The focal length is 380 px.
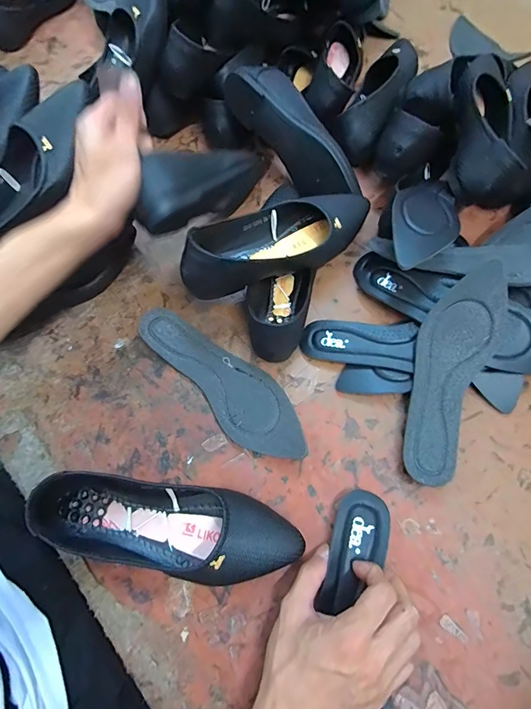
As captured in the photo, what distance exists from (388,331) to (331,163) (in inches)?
9.15

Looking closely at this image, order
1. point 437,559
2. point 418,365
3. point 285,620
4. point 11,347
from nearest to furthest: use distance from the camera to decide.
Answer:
point 285,620, point 437,559, point 418,365, point 11,347

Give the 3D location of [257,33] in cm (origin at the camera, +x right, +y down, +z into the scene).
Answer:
(-1.2, -50.2, 59.1)

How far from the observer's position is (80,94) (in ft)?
1.259

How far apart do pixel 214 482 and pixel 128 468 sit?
94mm

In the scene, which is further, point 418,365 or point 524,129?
point 524,129

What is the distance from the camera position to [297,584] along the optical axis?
335 mm

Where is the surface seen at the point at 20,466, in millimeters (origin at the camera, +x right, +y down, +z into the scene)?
(-266, 121, 409)

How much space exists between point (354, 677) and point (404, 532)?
13.3 centimetres

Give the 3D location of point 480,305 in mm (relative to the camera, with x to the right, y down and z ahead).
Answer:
(231, -53, 405)

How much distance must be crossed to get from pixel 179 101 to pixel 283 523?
0.598 metres

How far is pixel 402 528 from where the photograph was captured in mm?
374

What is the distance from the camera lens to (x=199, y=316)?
48.0 cm

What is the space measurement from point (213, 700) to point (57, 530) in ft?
0.675

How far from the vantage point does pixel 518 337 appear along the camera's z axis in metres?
0.404

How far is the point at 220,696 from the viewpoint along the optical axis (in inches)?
12.88

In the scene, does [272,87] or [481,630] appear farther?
[272,87]

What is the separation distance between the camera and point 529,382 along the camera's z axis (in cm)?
43.4

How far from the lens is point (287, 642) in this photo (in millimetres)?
305

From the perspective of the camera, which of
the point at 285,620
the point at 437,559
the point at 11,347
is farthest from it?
the point at 11,347

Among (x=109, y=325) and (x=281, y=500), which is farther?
(x=109, y=325)

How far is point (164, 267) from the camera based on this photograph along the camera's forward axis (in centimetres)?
51.0

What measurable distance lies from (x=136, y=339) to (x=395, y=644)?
399mm
